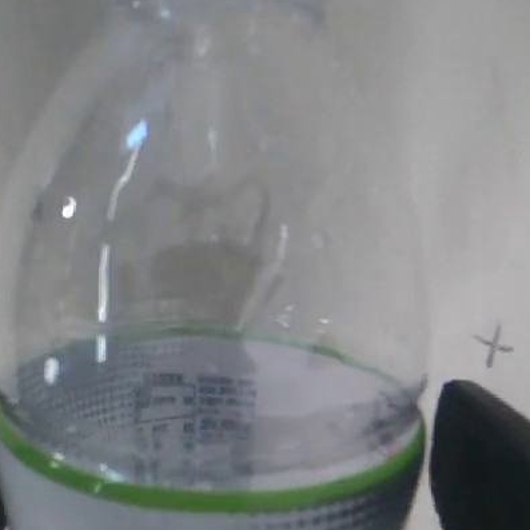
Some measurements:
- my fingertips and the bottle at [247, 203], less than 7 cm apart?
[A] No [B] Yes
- B
